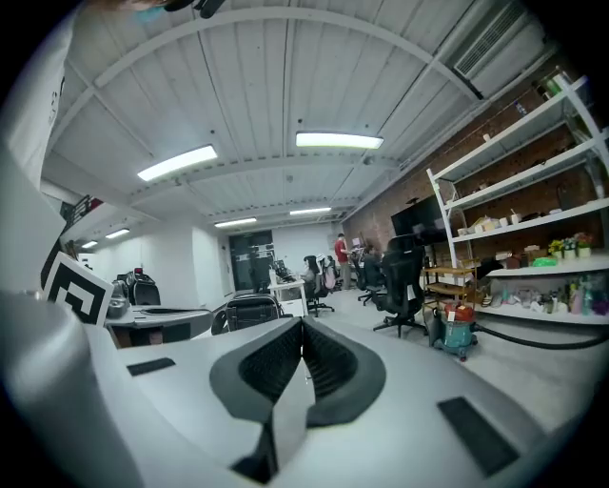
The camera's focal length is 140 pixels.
Which one is more in the foreground, point 186,200 or point 402,225?

point 402,225

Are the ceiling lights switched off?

No, they are lit.

Determine whether point 272,302 or point 390,206 is closer to the camera.

point 272,302

Say the depth of the spot @ 244,310. Give it in m. Digits only.

0.58

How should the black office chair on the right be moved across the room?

Hold it by the backrest and roll it slowly on its wheels, keeping clear of the hose on the floor.

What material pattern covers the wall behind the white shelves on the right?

Brick

